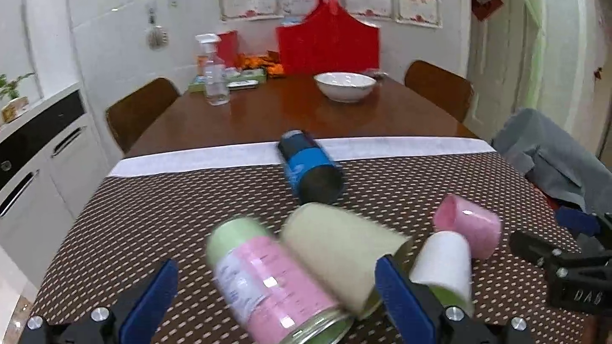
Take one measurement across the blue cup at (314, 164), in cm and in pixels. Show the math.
Actual size ~ 6.2 cm
Endpoints: (286, 179), (330, 157)
Size in the image = sqrt((330 - 286)**2 + (179 - 157)**2) = 49 px
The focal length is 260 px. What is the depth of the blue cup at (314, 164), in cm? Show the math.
Depth = focal length * actual size / size in the image = 260 * 6.2 / 49 = 32.9 cm
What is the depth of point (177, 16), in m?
0.967
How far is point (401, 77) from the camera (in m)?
1.166
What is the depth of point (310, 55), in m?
0.937
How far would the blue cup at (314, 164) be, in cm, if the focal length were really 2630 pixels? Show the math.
Depth = focal length * actual size / size in the image = 2630 * 6.2 / 49 = 332.8 cm
